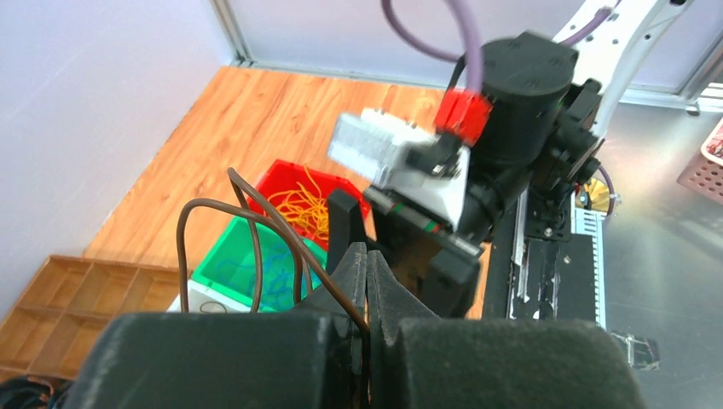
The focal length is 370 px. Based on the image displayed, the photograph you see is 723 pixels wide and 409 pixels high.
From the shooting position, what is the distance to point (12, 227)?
1.821 ft

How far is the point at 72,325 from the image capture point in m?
0.561

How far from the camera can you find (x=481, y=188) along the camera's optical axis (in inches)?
9.54

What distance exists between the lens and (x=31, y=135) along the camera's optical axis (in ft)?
1.825

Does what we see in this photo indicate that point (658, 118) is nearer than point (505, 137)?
No

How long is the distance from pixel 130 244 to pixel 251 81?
1.516 ft

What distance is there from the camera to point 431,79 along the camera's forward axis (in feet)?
2.927

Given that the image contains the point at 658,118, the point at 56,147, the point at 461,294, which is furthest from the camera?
the point at 658,118

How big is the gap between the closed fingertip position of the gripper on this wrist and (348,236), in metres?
0.080

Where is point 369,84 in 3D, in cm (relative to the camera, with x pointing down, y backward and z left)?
(-28.3, -84.2, -0.4)

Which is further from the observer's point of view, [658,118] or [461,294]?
[658,118]

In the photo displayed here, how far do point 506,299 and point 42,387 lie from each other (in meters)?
0.644

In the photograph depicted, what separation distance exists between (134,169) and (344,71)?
0.535 m

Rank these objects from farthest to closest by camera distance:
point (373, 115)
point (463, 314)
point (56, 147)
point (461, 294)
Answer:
point (56, 147) > point (463, 314) > point (461, 294) > point (373, 115)

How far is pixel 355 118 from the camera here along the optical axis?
0.167m

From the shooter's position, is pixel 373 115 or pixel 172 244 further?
pixel 172 244

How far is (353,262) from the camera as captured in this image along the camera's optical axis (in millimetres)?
121

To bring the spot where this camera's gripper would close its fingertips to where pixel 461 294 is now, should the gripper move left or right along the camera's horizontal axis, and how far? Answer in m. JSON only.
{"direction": "right", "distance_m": 0.048}

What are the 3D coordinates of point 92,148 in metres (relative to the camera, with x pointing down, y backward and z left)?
(-0.107, -0.650, 0.492)

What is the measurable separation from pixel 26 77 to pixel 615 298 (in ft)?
3.039

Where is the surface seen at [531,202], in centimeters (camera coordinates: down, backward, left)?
(-1.0, -62.6, -27.9)

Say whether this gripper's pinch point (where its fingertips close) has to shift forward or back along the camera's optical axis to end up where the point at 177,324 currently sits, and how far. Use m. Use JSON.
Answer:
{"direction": "back", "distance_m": 0.116}

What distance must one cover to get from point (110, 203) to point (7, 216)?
0.543 feet

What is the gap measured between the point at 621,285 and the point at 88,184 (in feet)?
2.953

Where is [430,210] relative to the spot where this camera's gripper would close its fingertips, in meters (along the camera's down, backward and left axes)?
(-0.018, -0.052, -0.035)

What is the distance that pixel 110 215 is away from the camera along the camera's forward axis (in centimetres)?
70.8

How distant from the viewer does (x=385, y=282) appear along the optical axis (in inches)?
4.06
